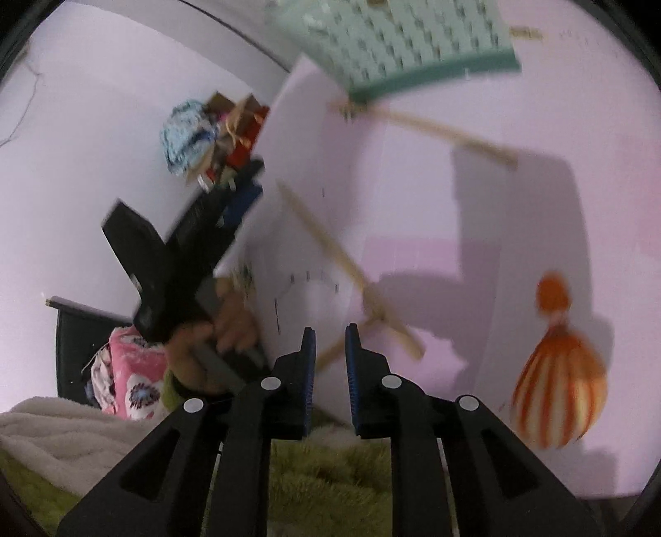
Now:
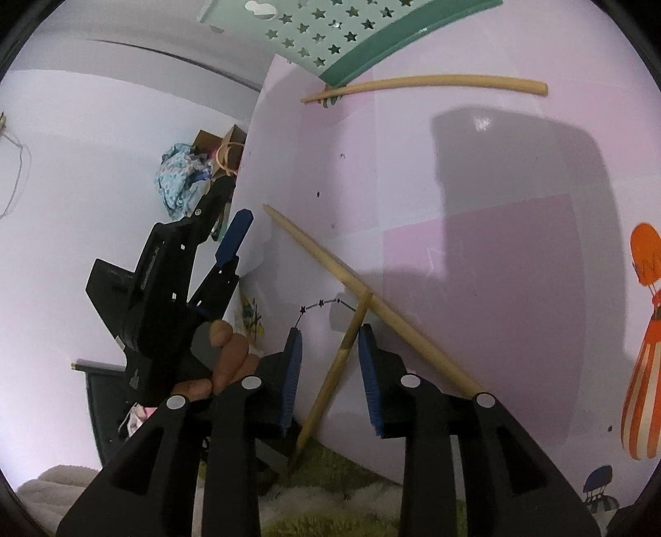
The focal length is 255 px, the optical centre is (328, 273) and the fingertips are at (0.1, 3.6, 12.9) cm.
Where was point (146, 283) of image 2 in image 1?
[185, 241]
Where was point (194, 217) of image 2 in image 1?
[228, 191]
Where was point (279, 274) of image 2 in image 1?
[281, 247]
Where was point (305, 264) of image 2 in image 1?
[306, 246]
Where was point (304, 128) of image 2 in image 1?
[324, 131]
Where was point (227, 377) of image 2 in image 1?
[224, 325]
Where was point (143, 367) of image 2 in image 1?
[158, 305]
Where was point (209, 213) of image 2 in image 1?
[239, 189]
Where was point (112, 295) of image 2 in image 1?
[131, 237]
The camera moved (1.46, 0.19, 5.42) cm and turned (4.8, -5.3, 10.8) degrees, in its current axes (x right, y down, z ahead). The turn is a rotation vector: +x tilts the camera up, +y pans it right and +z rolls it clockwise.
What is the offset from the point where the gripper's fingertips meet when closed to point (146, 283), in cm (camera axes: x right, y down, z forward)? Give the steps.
Match in image 1: (185, 241)
Lens distortion: too large to triangulate
Estimated depth ~ 11.7 cm
Right of the camera ~ -10.3 cm
Down from the camera ~ 0.6 cm
Offset = (right, down, depth) - fingertips = (-10.3, 0.6, 11.7) - (0.1, 3.6, 12.9) = (-10.4, -3.0, -1.2) cm
Between the fingers? no
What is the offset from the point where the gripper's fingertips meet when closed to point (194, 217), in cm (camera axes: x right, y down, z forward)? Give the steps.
Match in image 1: (228, 191)
Lens distortion: too large to triangulate
Estimated depth ~ 14.5 cm
Right of the camera ~ -8.6 cm
Down from the camera ~ -3.6 cm
Offset = (right, down, depth) - fingertips = (-8.6, -3.6, 14.5) - (0.1, 3.6, 12.9) = (-8.7, -7.2, 1.6) cm
Between the fingers? no
